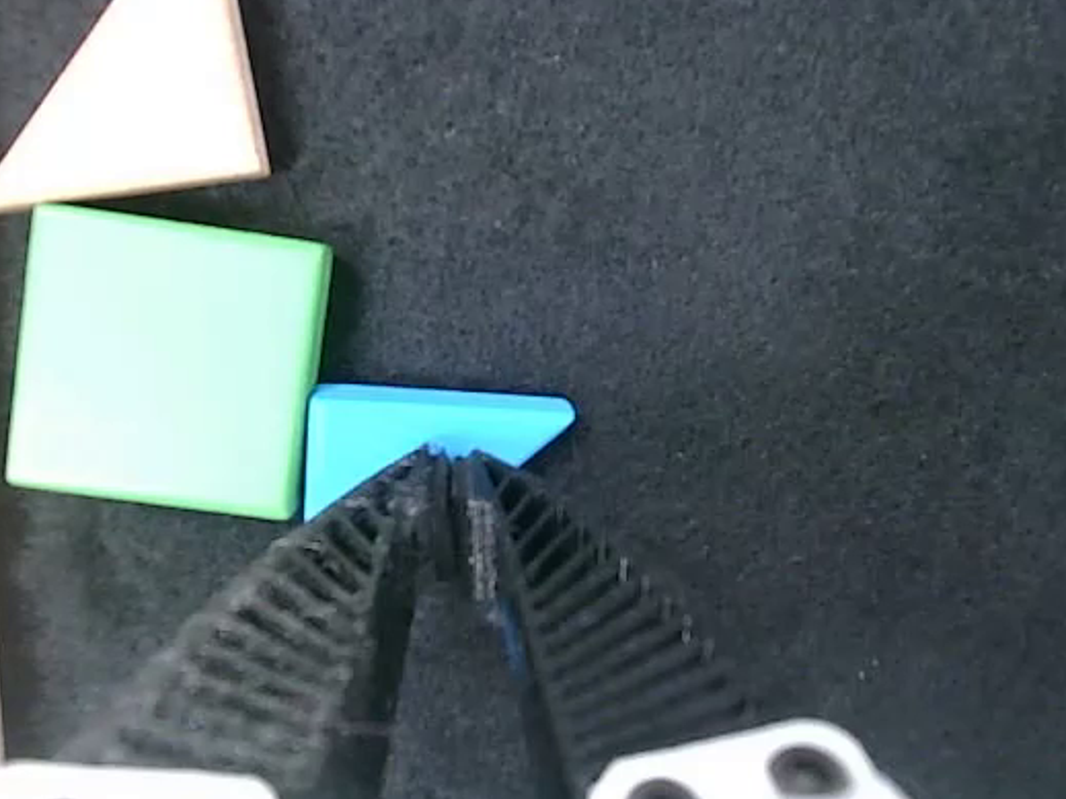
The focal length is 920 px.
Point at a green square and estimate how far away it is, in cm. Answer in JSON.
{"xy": [171, 335], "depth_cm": 11.8}
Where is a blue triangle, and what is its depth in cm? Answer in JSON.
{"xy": [366, 428], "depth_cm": 12.2}
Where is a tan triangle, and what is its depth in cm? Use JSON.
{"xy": [148, 111], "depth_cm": 11.8}
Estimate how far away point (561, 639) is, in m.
0.094
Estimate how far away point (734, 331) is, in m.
0.132
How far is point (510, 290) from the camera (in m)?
0.130
